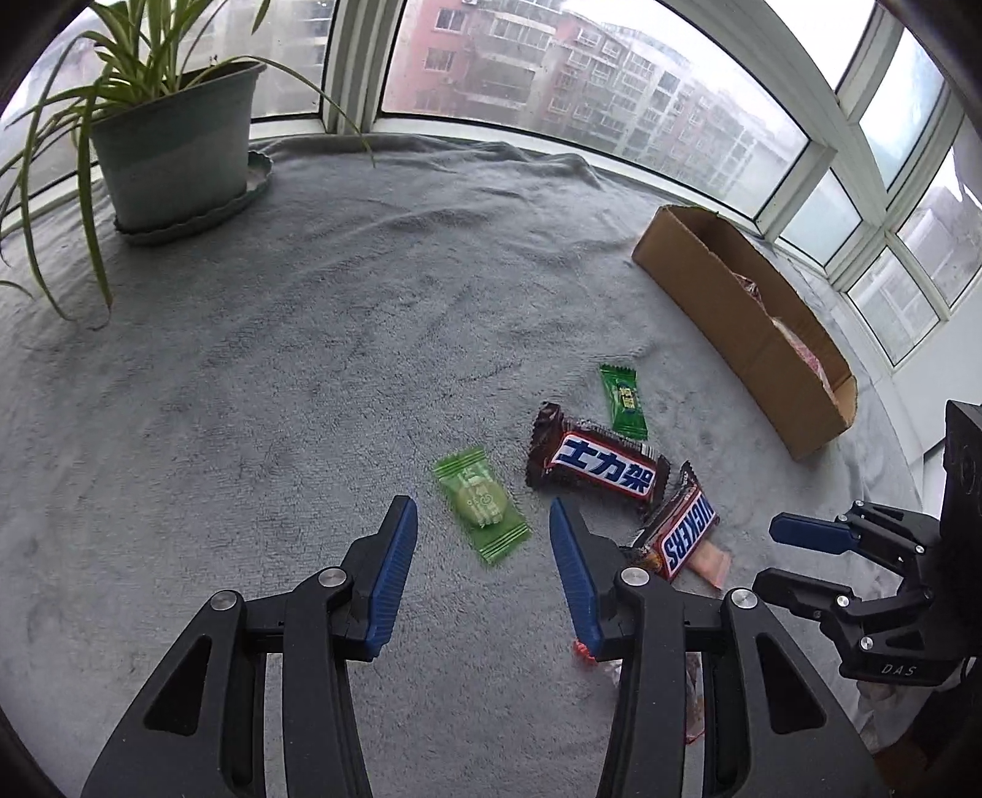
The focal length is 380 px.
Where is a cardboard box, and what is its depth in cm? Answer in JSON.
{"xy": [690, 250], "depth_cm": 26.3}
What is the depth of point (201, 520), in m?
0.12
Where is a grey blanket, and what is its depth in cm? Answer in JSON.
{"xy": [284, 369], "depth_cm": 16.4}
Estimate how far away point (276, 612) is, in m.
0.07
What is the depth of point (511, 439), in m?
0.18
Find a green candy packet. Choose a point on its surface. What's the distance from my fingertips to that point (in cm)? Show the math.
Where the fingertips would meet: at (483, 507), depth ≈ 13.1 cm
Green candy packet: at (496, 527), depth ≈ 15.3 cm
Ahead = object depth - fingertip depth = 15.3 - 13.1 = 2.2 cm
Right of the fingertips ≈ 0.5 cm
Down from the fingertips ≈ 1.5 cm
Distance = sqrt(ahead^2 + right^2 + down^2) = sqrt(2.2^2 + 0.5^2 + 1.5^2) = 2.7 cm
